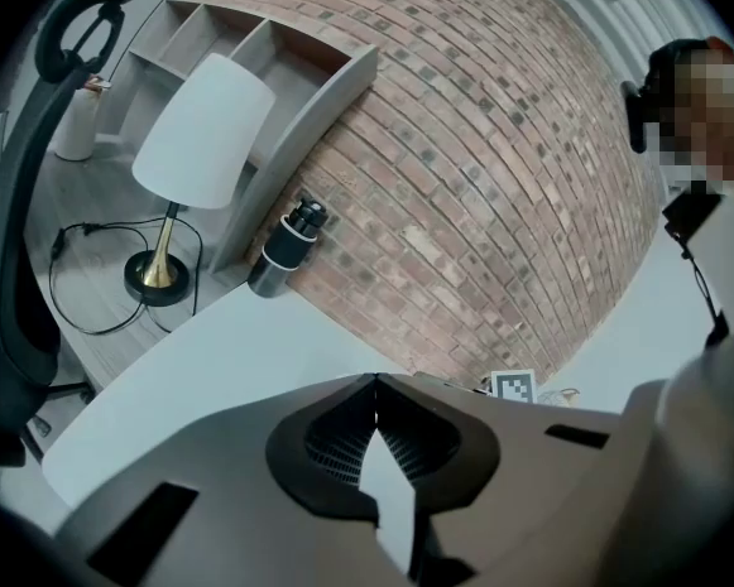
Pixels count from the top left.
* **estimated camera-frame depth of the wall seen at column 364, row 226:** 18.7 inches
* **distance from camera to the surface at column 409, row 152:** 15.5 inches
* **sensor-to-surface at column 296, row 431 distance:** 2.2 inches
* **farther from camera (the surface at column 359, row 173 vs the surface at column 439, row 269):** the surface at column 439, row 269
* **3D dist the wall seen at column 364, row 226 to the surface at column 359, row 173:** 5.3 inches
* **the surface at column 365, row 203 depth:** 17.8 inches
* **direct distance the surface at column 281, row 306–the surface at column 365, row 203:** 13.3 inches
